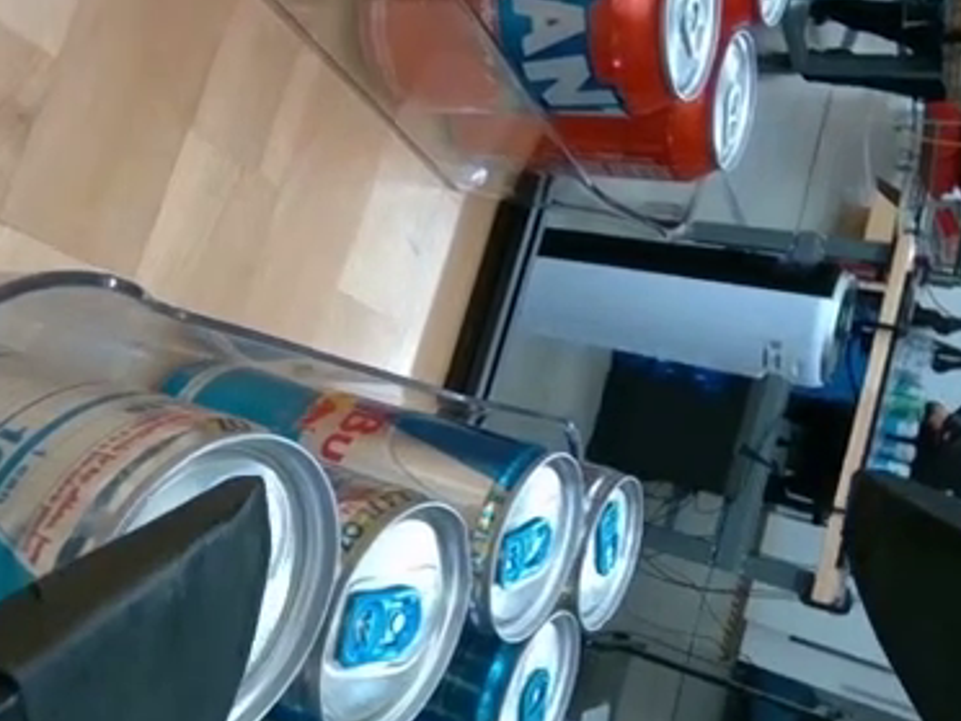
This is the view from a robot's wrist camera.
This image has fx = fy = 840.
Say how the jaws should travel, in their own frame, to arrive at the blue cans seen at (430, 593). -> Left by 2.0 cm; down by 5.2 cm; forward by 5.9 cm
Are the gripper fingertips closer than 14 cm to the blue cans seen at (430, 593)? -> Yes
